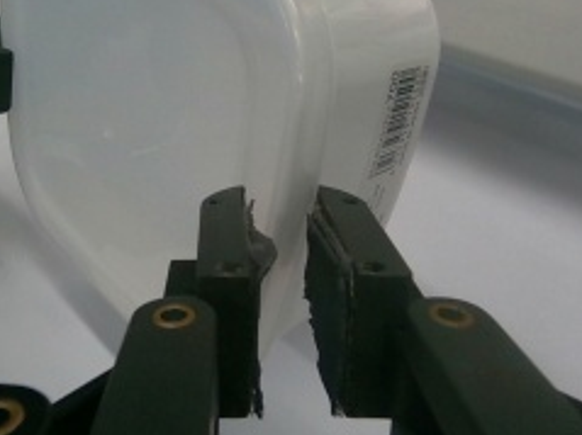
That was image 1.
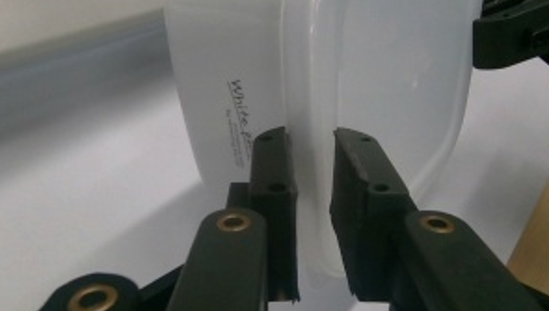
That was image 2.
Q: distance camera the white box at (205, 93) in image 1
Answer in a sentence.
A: Relative to the camera, the white box at (205, 93) in image 1 sits at a depth of 12.3 centimetres.
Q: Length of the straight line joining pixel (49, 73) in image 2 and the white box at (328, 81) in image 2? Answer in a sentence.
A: The distance of pixel (49, 73) in image 2 from the white box at (328, 81) in image 2 is about 17.6 centimetres.
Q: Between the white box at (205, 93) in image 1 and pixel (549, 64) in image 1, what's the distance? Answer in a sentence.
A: The distance of the white box at (205, 93) in image 1 from pixel (549, 64) in image 1 is about 17.1 centimetres.
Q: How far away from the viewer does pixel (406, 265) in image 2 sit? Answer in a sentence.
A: As far as I can tell, pixel (406, 265) in image 2 is 7.1 centimetres from the camera.
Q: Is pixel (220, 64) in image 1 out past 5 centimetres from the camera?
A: yes
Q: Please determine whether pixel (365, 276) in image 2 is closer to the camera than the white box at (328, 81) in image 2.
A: yes
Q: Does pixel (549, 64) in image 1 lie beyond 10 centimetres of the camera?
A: yes
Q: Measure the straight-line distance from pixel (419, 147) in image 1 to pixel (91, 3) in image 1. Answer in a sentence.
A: Taking depth into account, pixel (419, 147) in image 1 and pixel (91, 3) in image 1 are 15.2 centimetres apart.
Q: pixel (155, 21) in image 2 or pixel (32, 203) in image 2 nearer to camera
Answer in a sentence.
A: Of pixel (155, 21) in image 2 and pixel (32, 203) in image 2, the lower depth value goes to pixel (32, 203) in image 2.
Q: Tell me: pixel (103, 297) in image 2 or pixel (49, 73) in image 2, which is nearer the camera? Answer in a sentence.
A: Between pixel (103, 297) in image 2 and pixel (49, 73) in image 2, the one that comes first in depth is pixel (103, 297) in image 2.
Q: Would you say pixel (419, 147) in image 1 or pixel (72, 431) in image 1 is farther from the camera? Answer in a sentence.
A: Ranking pixel (419, 147) in image 1 and pixel (72, 431) in image 1 by depth, the farther comes out as pixel (419, 147) in image 1.
